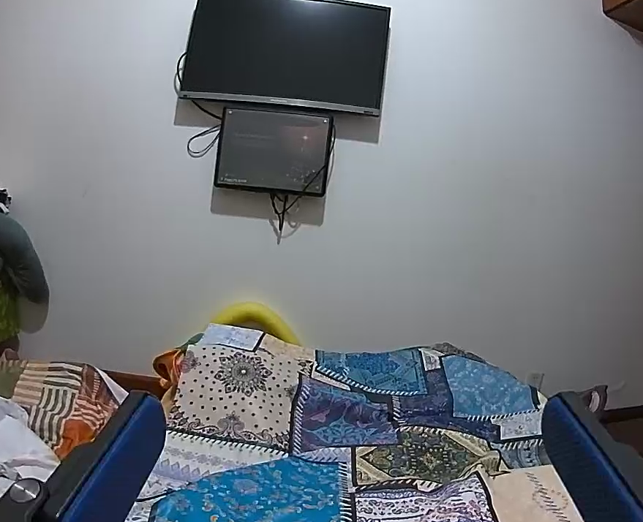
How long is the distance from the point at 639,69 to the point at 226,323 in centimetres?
225.4

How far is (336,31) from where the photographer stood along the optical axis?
150.0cm

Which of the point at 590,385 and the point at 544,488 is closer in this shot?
the point at 544,488

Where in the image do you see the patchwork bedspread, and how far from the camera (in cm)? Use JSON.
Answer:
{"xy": [278, 498], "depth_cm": 48.7}

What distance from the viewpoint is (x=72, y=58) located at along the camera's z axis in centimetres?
149.9

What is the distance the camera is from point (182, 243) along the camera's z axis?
1.631 m

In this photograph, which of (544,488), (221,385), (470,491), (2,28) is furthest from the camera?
(2,28)

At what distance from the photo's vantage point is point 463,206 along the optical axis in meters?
1.686

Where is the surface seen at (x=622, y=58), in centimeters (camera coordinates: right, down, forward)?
(143.3, -99.7, 165.1)

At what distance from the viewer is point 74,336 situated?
163.7 centimetres

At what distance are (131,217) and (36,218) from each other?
44.2cm

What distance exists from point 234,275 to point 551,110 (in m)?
1.472

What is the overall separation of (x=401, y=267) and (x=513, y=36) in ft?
3.619

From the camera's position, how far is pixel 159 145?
1577mm

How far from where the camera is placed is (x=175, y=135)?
1.577 metres

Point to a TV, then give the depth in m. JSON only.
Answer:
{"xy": [285, 50], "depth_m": 1.496}

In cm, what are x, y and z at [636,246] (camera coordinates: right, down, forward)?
(149.7, -7.9, 177.2)

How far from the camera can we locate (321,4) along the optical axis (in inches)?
58.42

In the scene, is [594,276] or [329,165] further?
[594,276]
